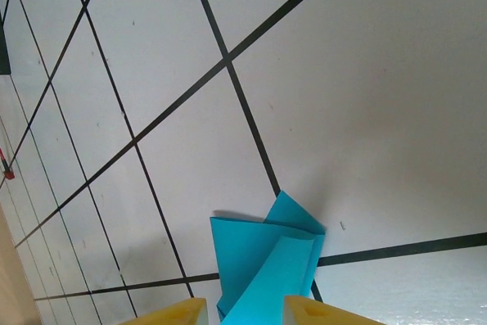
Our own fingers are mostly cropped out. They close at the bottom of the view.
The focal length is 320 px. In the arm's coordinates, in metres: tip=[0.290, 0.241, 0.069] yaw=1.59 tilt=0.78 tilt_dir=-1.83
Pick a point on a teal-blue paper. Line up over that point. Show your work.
Teal-blue paper: at (267, 259)
Where the gripper would land: (339, 249)
Error right in the picture ≈ -0.035 m
Error up in the picture ≈ -0.015 m
Picture right, in the arm's axes = (cos(yaw), sin(yaw)) = (cos(1.59), sin(1.59)) = (-0.019, 1.000)
Picture up, in the arm's axes = (-sin(yaw), cos(yaw)) = (-1.000, -0.019)
Move = error right × picture right + error up × picture up = -0.035 × (-0.019, 1.000) + (-0.015) × (-1.000, -0.019) = (0.016, -0.035) m
Goal = tip + move = (0.290, 0.241) + (0.016, -0.035) = (0.306, 0.206) m
Length of the move = √(0.016² + (-0.035)²) = 0.038 m
Lined up to begin with (within 0.02 m)? 0.038 ≥ 0.02, so no
